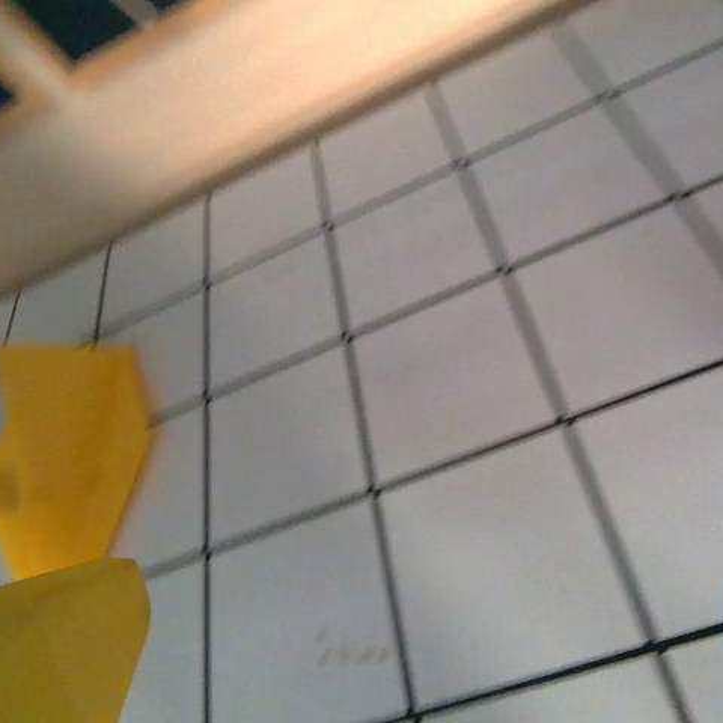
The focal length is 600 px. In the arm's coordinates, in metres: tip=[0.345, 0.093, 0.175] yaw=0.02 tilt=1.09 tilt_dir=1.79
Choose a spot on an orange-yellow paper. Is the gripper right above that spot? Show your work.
Orange-yellow paper: at (51, 485)
Going straight down, the gripper lands at: (597, 686)
Offset right in the picture ≈ -0.286 m
Offset up in the picture ≈ 0.113 m
Picture right, in the arm's axes = (cos(yaw), sin(yaw)) = (cos(0.02), sin(0.02)) = (1.000, 0.020)
Picture up, in the arm's axes = (-sin(yaw), cos(yaw)) = (-0.020, 1.000)
Move = offset right * picture right + offset up * picture up = -0.286 * (1.000, 0.020) + 0.113 * (-0.020, 1.000) = (-0.288, 0.107) m
Goal = tip + move = (0.345, 0.093) + (-0.288, 0.107) = (0.057, 0.200) m
Length of the move = sqrt((-0.288)^2 + 0.107^2) = 0.307 m
Lined up (within 0.02 m)? 0.307 >= 0.02, so no
